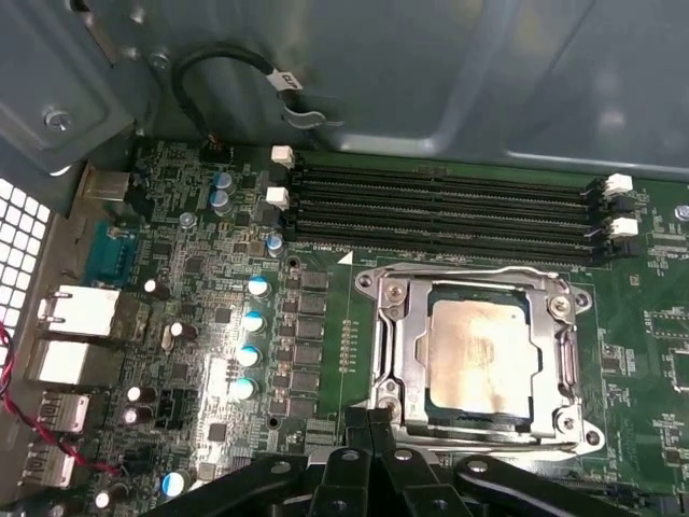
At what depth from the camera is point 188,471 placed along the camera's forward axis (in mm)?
162

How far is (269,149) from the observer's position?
0.666 feet

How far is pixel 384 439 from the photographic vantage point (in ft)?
0.425

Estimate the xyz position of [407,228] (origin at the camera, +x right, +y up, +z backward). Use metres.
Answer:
(0.029, 0.015, -0.190)

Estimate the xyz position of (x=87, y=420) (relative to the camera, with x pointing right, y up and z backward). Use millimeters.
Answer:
(-93, -57, -154)

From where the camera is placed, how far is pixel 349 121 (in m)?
0.190

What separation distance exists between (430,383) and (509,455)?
4.0cm

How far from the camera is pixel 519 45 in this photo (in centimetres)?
13.8

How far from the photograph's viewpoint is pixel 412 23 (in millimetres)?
136

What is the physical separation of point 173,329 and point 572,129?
181 mm

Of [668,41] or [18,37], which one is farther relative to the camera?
[668,41]

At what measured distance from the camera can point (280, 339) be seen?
176 millimetres

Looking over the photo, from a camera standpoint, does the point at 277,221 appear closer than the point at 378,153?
Yes

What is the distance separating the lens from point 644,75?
0.475 ft

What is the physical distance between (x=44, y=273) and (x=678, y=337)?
0.252m

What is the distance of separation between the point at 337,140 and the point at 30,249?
0.130 meters

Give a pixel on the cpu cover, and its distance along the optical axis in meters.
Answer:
(554, 347), 0.171 meters

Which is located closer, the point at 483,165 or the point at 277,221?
the point at 277,221
